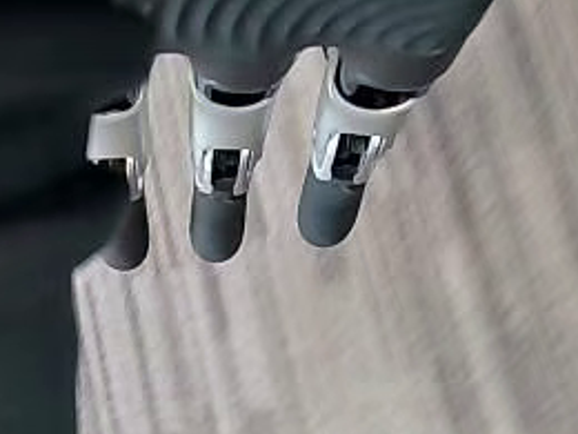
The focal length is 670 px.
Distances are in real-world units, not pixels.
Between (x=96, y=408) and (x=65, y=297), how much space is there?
2.333 ft

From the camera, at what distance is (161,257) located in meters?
0.713

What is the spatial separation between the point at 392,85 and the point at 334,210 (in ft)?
0.173

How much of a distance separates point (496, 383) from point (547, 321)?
0.206 ft

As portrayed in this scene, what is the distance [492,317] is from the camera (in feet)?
1.932

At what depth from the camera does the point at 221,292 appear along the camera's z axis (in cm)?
68.3

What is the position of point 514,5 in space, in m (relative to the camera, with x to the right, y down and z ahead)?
(0.178, -0.168, 0.623)

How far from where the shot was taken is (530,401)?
56.8 cm

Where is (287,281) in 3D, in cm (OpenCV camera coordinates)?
(-0.2, 6.3, 65.8)

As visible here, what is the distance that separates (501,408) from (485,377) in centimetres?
2.7

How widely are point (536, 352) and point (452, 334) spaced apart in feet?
0.208

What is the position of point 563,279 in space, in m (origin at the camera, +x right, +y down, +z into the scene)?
(0.211, 0.052, 0.576)

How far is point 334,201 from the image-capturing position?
17.6 cm

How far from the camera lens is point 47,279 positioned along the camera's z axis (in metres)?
0.057

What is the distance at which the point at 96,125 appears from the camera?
0.134m

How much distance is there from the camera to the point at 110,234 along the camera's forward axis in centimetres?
6.6

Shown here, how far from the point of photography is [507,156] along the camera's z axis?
605 millimetres
